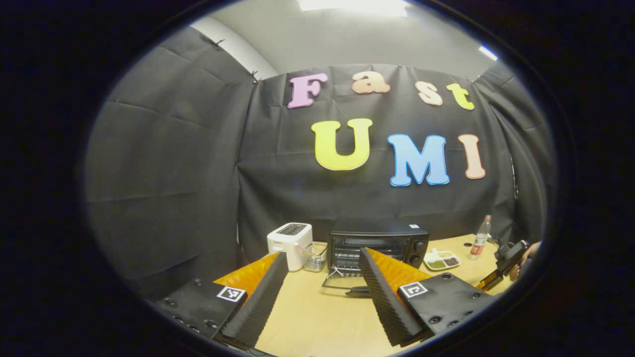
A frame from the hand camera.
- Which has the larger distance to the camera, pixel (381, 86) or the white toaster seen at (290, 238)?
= pixel (381, 86)
